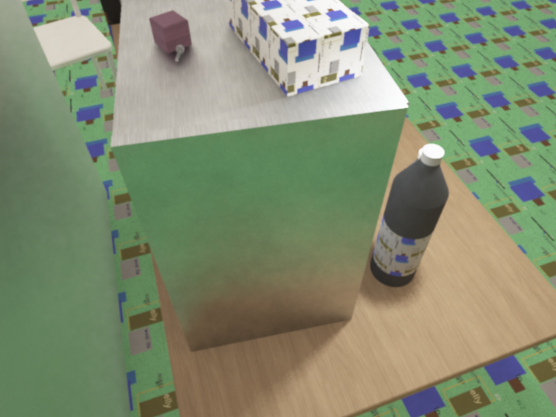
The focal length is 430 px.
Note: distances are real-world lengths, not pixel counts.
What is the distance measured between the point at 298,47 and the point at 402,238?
1.368 feet

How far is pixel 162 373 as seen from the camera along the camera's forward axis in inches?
60.25

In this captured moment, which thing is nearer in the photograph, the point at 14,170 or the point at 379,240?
the point at 379,240

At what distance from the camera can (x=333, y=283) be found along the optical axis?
0.675 meters

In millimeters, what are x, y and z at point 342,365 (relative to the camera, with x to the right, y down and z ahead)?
(109, 265, 736)

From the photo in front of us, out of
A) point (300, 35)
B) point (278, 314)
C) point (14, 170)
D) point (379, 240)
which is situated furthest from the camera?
point (14, 170)

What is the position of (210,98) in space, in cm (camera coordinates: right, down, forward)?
(-7.0, -11.3, 44.3)

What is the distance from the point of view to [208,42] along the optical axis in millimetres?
517

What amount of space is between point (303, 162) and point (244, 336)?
0.405 metres

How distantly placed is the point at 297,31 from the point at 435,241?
62.4 cm

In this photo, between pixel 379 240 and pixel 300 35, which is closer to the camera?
pixel 300 35

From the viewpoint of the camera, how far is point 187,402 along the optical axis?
700mm

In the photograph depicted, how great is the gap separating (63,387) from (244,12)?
853 millimetres

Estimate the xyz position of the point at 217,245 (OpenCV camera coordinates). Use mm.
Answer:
(-75, 46, 540)

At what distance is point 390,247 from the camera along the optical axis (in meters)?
0.753

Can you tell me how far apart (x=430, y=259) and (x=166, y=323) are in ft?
1.726

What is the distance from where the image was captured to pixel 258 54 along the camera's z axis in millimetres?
479

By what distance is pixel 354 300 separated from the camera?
734mm

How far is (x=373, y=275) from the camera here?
848mm

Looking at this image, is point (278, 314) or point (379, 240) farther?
point (379, 240)

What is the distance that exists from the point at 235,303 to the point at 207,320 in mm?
62

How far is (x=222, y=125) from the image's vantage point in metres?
0.414

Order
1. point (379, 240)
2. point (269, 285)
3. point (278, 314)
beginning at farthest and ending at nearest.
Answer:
point (379, 240) > point (278, 314) > point (269, 285)
